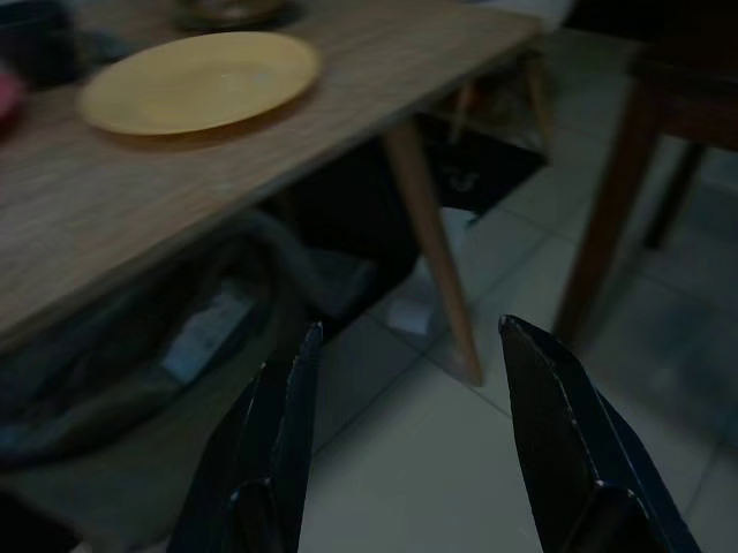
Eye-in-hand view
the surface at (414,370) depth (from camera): 39 in
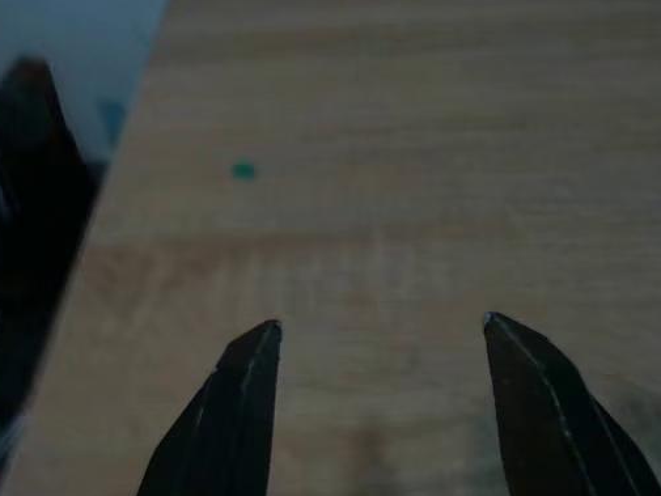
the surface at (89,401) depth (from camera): 8 in
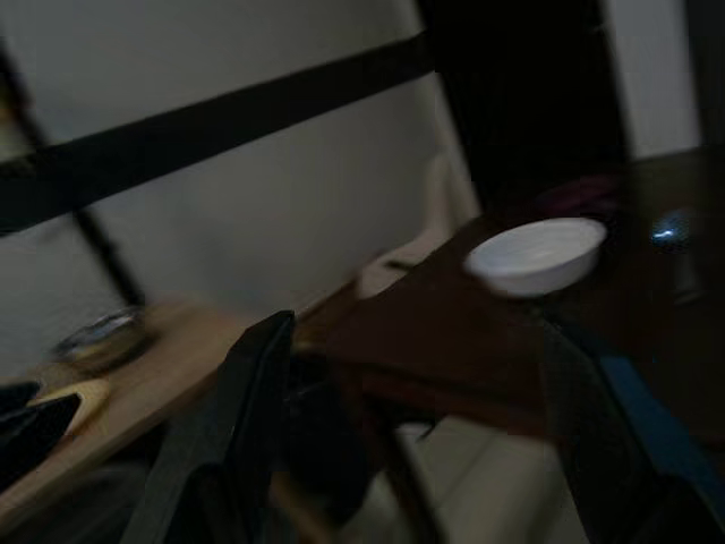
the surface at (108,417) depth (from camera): 24 in
